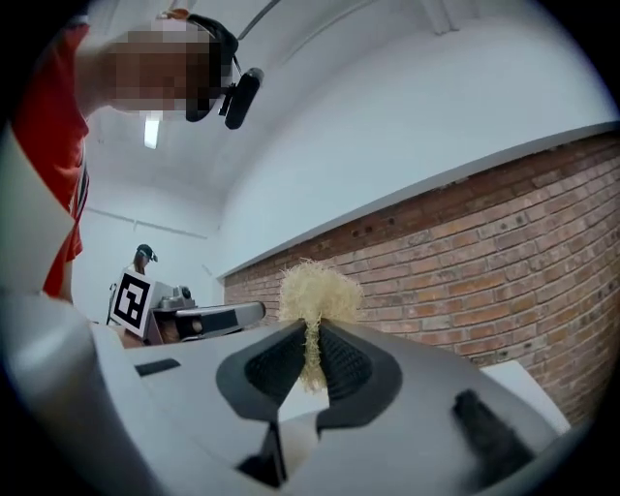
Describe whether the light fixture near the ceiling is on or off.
The light fixture is glowing, so it is on.
The spot at pixel (215, 150) vs the scrubber at (320, 290): is the first one nearer the camera?
No
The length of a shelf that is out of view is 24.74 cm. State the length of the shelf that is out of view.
24.74 cm
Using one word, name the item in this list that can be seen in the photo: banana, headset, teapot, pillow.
Headset
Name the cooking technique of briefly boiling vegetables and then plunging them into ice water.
Blanching
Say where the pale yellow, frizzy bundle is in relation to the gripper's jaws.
It is held between the two dark jaws of the gripper.
